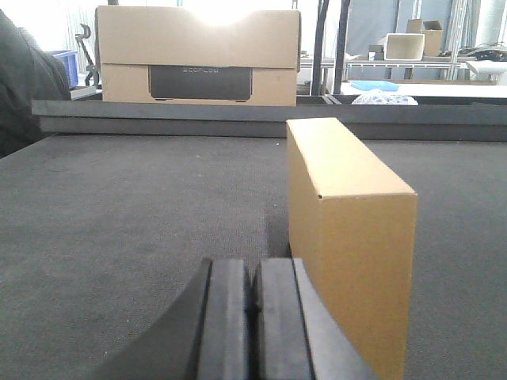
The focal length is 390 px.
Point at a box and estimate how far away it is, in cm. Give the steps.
Position in the image: (164, 55)
Edges: (99, 53), (298, 58)
Apparent size = sqrt((298 - 99)**2 + (58 - 53)**2) = 199 px
Physical size ~ 46.4 cm
Distance from the camera = focal length * physical size / apparent size = 390 * 46.4 / 199 = 90.9 cm
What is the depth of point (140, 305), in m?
0.35
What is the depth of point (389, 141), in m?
0.94
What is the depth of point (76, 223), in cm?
50.7
